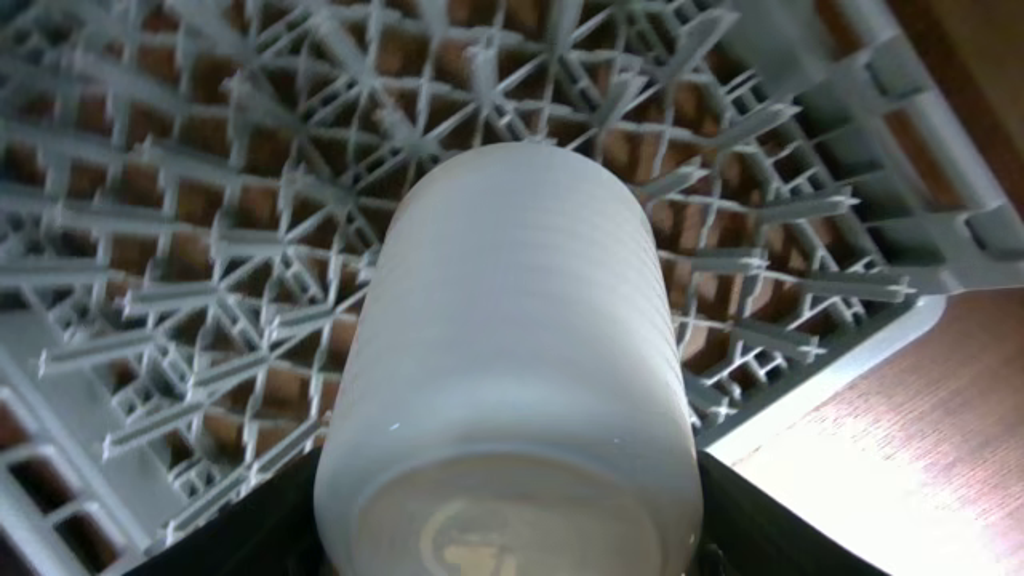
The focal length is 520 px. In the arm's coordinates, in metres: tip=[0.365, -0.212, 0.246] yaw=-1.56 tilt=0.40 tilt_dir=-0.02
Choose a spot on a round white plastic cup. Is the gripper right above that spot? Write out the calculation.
Round white plastic cup: pixel (506, 469)
Spot straight below the gripper: (506, 477)
Gap right in the image ≈ -0.001 m
Gap up in the image ≈ 0.012 m
Image right, in the arm's axes = (cos(yaw), sin(yaw)) = (cos(-1.56), sin(-1.56)) = (0.011, -1.000)
Image up, in the arm's axes = (-sin(yaw), cos(yaw)) = (1.000, 0.011)
Move = gap right · image right + gap up · image up = -0.001 · (0.011, -1.000) + 0.012 · (1.000, 0.011) = (0.012, 0.001) m
Goal = tip + move = (0.365, -0.212) + (0.012, 0.001) = (0.377, -0.211) m
Distance to move = √(0.012² + 0.001²) = 0.012 m
Lined up (within 0.02 m)? 0.012 < 0.02, so yes
